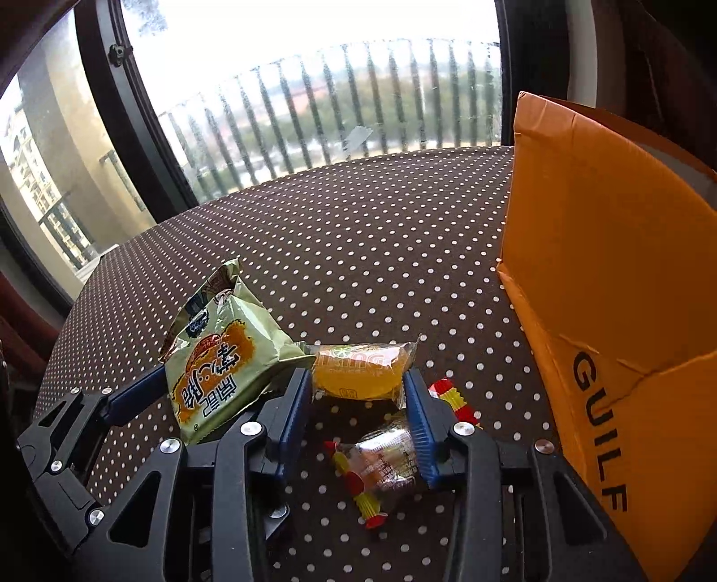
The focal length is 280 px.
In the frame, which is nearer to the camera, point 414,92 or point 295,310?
point 295,310

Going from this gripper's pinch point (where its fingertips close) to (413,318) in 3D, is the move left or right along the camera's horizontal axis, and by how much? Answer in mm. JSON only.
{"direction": "right", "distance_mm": 31}

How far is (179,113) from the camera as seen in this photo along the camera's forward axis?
1.129 ft

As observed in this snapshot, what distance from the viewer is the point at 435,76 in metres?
0.358

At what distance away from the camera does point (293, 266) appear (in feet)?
0.666

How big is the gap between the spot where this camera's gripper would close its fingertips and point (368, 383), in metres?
0.008

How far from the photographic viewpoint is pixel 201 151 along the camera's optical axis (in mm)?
422

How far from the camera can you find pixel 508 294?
15.8 centimetres

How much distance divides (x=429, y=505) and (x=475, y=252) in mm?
159

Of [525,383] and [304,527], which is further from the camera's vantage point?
[525,383]

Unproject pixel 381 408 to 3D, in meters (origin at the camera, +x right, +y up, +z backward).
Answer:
(0.012, -0.050, -0.131)

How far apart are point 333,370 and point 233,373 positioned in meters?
0.048

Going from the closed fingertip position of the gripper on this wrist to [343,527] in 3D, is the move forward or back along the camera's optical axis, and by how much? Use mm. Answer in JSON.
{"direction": "back", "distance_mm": 34}

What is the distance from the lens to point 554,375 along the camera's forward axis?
0.115m

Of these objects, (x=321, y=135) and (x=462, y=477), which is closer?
(x=462, y=477)

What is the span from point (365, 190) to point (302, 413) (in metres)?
0.225

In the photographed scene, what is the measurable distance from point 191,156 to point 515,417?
2.059 feet

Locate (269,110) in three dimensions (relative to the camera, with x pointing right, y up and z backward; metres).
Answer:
(-0.160, 0.360, -0.393)

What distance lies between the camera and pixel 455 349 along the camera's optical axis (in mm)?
139

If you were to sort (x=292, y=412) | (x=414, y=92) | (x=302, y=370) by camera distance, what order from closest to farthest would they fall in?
(x=292, y=412) → (x=302, y=370) → (x=414, y=92)

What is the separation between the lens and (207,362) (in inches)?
5.02

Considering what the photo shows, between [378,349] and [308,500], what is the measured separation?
0.081 m

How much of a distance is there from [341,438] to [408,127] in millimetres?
537

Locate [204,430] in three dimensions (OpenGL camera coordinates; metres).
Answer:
(-0.074, -0.059, -0.110)

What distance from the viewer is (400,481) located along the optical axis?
98mm

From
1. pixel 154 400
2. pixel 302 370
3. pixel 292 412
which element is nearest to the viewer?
pixel 292 412

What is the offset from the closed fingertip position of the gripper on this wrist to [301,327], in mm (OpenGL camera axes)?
(-35, 25, -37)
